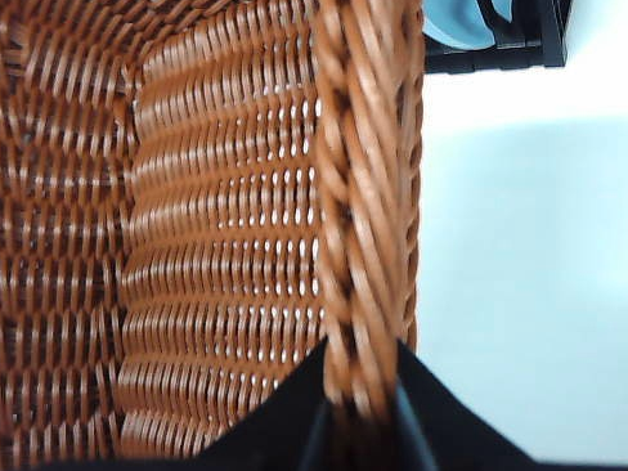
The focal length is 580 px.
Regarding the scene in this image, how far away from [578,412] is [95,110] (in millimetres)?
295

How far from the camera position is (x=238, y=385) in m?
0.205

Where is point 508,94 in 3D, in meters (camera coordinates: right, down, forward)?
(0.156, -0.113, 0.455)

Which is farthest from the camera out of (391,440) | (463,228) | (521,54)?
(521,54)

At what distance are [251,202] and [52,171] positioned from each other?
0.309 feet

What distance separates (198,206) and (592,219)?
26.8 centimetres

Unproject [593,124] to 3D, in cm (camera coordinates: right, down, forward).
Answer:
(20.1, -8.0, 40.5)

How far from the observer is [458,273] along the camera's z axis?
0.399 metres

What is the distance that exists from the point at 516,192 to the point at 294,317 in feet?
0.885

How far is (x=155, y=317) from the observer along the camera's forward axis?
24.1cm

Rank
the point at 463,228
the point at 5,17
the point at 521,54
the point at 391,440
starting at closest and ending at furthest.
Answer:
the point at 391,440, the point at 5,17, the point at 463,228, the point at 521,54

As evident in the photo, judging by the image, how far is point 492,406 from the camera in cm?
34.5

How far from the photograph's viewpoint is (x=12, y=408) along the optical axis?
0.231 m

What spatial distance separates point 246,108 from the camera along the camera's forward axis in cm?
21.9

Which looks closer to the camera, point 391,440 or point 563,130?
point 391,440

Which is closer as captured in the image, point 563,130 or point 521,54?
point 563,130

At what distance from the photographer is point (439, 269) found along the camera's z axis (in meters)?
0.407

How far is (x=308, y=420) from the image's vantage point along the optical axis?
0.298 ft

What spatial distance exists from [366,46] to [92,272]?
0.188m

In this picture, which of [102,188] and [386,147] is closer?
[386,147]

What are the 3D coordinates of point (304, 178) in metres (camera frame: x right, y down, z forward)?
(-0.003, -0.019, 0.197)

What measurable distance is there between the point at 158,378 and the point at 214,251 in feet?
0.187

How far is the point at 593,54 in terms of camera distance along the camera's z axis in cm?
43.4
